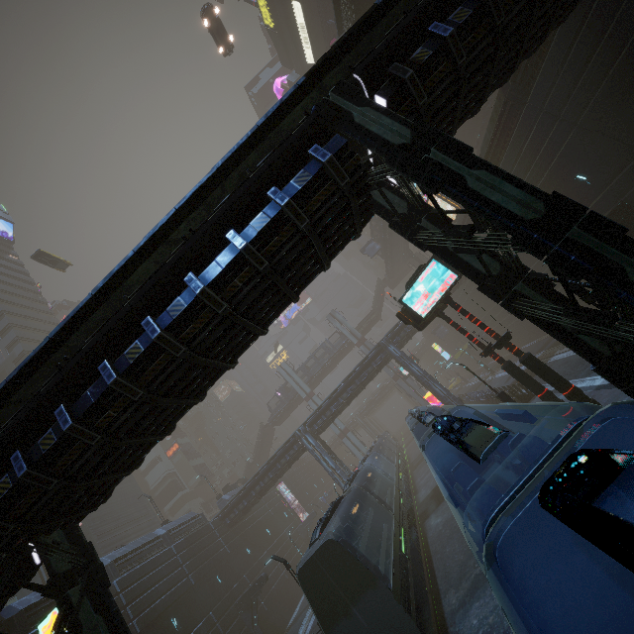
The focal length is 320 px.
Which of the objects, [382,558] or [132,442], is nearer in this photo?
[132,442]

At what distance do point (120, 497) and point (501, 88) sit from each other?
186ft

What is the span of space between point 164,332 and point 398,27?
344 inches

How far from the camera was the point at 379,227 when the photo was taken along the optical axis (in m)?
47.4

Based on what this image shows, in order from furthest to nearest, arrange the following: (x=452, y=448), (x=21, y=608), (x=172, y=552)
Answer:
(x=172, y=552) → (x=21, y=608) → (x=452, y=448)

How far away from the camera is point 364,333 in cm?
6388

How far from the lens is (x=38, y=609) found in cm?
1831

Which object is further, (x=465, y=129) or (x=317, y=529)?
(x=465, y=129)

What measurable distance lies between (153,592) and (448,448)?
26.2m

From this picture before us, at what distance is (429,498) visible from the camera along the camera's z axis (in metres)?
28.6

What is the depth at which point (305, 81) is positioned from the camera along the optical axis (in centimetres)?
697

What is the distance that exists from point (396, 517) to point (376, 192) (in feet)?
61.0

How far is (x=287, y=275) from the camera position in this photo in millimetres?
7918

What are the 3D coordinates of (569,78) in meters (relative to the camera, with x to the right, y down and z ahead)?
(11.98, -11.32, 15.06)

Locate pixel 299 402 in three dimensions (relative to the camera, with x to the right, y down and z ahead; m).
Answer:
(-3.50, 17.28, 63.94)

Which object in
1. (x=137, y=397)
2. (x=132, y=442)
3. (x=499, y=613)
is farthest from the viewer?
(x=499, y=613)

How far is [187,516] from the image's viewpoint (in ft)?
107

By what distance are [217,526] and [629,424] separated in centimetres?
3955

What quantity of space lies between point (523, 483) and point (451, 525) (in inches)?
849

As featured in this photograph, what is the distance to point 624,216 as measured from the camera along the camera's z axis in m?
17.3

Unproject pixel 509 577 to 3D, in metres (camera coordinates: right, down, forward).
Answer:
(1.77, 2.39, 2.91)

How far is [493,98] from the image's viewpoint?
99.3 ft

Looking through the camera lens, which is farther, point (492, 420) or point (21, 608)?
point (492, 420)
